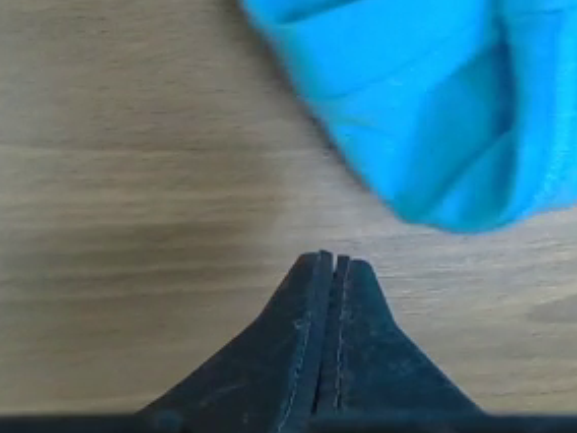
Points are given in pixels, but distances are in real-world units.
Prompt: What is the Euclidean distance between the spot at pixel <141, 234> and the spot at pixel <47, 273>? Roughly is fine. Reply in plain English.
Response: roughly 20mm

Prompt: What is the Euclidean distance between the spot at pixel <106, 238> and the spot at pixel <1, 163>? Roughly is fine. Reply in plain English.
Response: roughly 25mm

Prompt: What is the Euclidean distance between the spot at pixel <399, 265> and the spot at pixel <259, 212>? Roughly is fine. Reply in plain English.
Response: roughly 36mm

